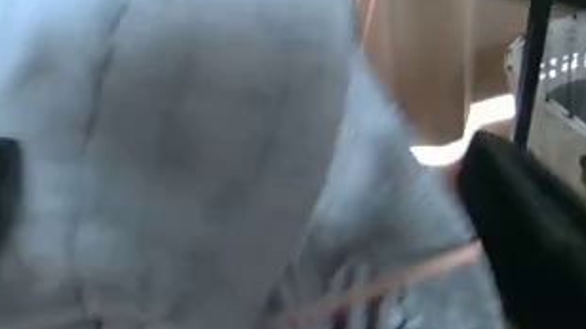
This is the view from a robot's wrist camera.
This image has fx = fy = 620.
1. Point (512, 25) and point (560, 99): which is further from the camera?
Point (512, 25)
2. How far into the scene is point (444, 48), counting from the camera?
4.0 ft
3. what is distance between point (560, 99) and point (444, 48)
0.7 ft
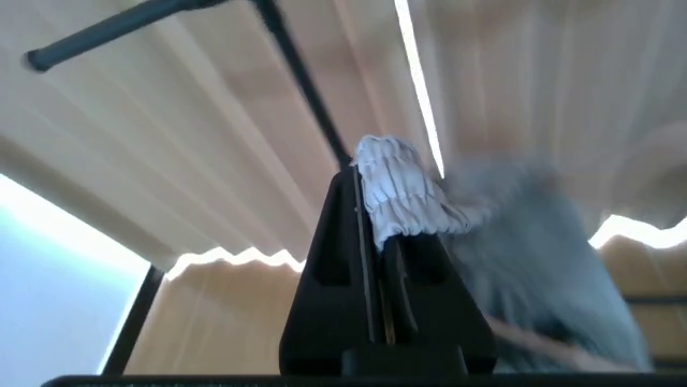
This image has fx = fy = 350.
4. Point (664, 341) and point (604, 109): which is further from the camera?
Point (664, 341)
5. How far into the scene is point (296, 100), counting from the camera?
2.6 ft
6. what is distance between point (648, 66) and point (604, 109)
0.3 ft
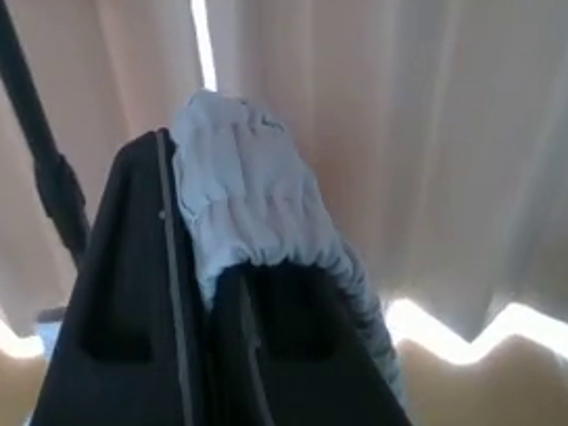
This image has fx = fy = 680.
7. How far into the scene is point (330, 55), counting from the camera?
2.6 ft
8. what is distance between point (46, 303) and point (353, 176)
2.0 ft
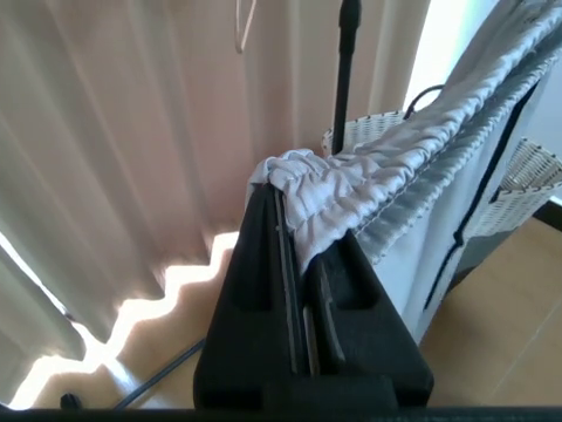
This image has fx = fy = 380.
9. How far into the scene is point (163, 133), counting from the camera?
2.7 ft
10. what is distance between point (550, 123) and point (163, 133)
4.0 ft
